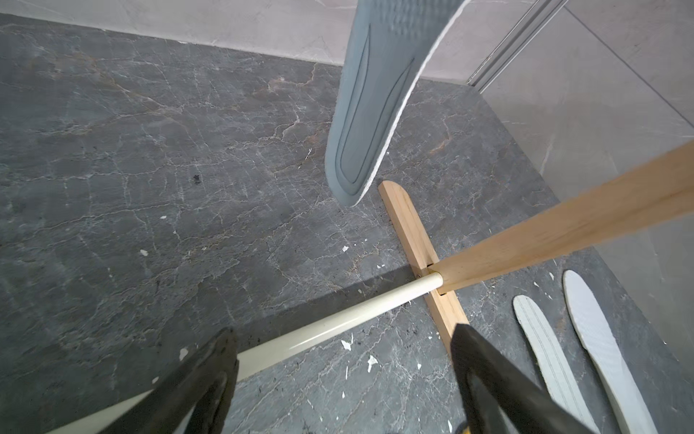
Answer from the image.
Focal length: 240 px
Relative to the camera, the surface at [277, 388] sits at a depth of 0.163 m.
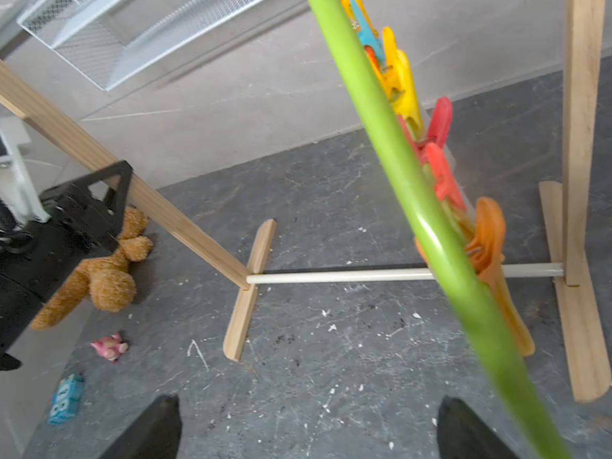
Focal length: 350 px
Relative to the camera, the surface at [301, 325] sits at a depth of 0.505 m.
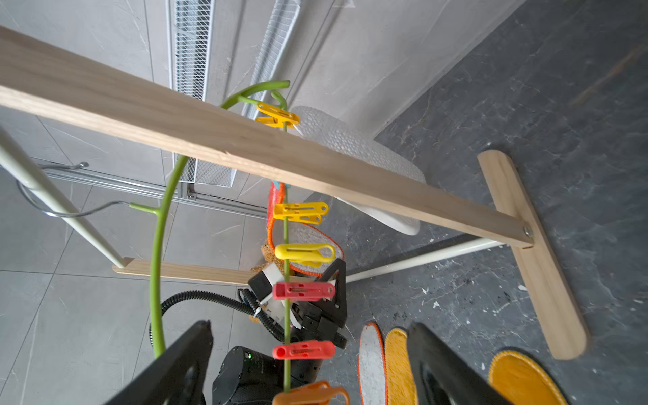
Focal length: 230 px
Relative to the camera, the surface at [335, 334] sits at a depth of 0.301 m.
